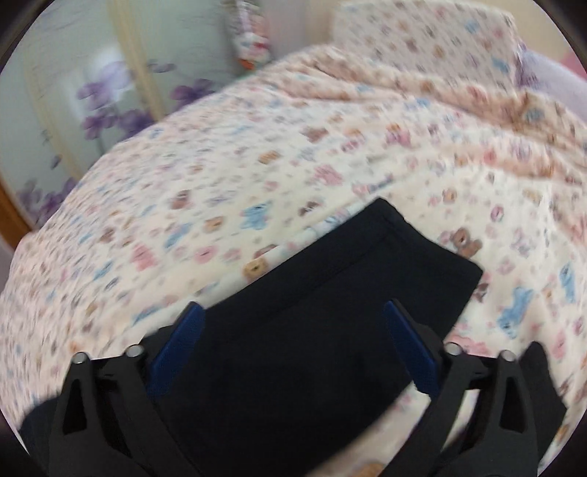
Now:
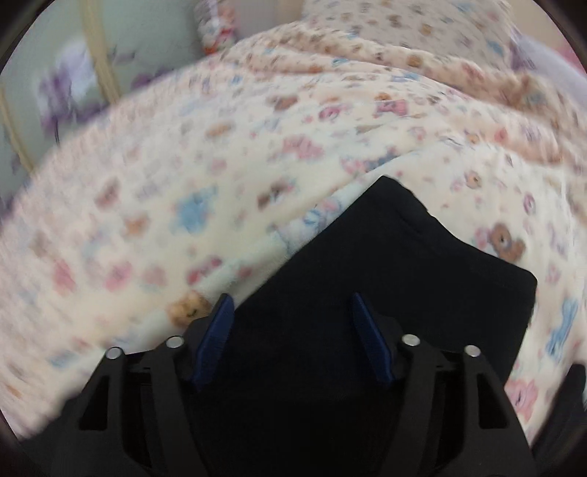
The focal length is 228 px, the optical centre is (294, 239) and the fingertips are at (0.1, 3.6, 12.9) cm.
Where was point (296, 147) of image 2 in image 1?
[324, 174]
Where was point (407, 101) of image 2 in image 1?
[410, 132]
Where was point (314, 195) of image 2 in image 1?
[334, 207]
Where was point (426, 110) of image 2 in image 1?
[421, 142]
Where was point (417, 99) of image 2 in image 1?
[418, 130]
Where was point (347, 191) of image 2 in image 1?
[354, 206]
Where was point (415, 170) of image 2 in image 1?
[401, 192]
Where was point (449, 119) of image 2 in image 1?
[440, 148]
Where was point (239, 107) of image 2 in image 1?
[282, 136]
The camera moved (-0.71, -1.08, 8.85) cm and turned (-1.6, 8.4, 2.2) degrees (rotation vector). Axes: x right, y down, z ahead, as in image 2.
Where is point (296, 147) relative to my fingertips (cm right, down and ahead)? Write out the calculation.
Same point in image 1: (324, 174)
Lens distortion: too large to triangulate
Estimated depth ≈ 17.2 cm
Right of the camera ≈ 0.1 cm
Down from the camera ≈ -7.3 cm
Offset = (right, down, depth) - fingertips = (0.1, -7.3, 17.2) - (0.1, 3.6, 12.9) = (0.0, -10.9, 4.3) cm
Between the fingers? no
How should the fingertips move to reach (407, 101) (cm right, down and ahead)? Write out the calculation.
Same point in image 1: (410, 132)
Lens distortion: noticeable, but triangulation still works here
Without the rotation = (410, 132) rotated by (1.6, -8.4, -2.2) degrees = (368, 127)
Disparity in x = 368 - 407 = -39 px
Pixels from centre = 368 - 294 = 74 px
Depth = (focal length * move right - pixels from centre * move ahead) / disparity = (228 * (-0.71) - 74 * 8.85) / (-39) = (-161.88 - 654.9) / (-39) = -816.78 / (-39) = 20.9 cm
Right of the camera ≈ 13.3 cm
Down from the camera ≈ -16.4 cm
Offset = (right, down, depth) - fingertips = (13.3, -16.4, 20.9) - (0.1, 3.6, 12.9) = (13.2, -20.0, 8.0) cm
Between the fingers? no
